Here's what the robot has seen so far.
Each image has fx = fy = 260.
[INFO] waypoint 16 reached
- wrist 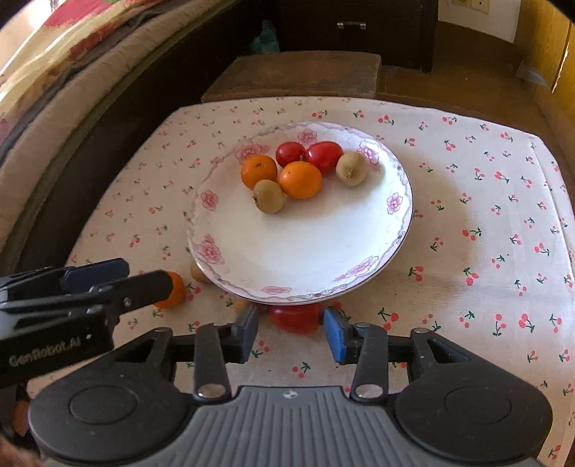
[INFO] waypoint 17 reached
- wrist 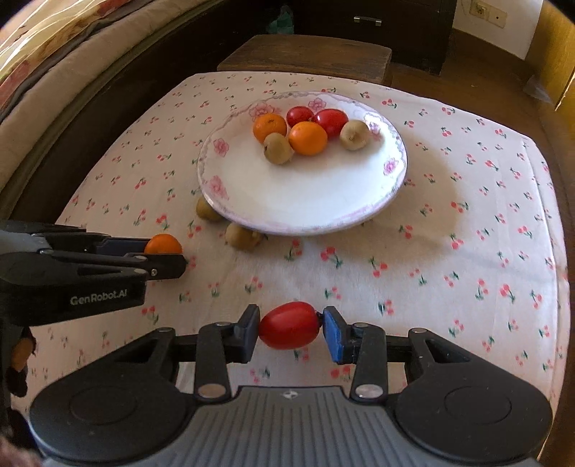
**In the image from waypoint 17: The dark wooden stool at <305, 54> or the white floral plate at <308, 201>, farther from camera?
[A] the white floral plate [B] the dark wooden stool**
[B] the dark wooden stool

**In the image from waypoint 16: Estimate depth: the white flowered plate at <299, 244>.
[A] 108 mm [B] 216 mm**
[B] 216 mm

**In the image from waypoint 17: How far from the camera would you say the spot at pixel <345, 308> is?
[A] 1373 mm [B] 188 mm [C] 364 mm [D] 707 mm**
[B] 188 mm

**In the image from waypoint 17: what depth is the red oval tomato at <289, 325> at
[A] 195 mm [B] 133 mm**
[B] 133 mm

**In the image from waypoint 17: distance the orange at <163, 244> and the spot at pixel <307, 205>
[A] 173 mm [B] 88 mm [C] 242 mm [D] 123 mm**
[D] 123 mm

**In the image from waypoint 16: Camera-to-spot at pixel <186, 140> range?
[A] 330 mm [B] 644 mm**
[A] 330 mm

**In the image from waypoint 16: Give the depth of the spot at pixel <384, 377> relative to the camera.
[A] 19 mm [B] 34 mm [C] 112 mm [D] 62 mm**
[D] 62 mm

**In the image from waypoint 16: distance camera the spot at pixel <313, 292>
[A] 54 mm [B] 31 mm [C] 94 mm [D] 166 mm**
[D] 166 mm

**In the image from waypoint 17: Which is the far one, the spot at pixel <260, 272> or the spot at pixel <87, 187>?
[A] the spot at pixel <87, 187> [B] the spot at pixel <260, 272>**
[A] the spot at pixel <87, 187>

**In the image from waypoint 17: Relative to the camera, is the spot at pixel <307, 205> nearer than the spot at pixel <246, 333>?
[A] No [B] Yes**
[A] No

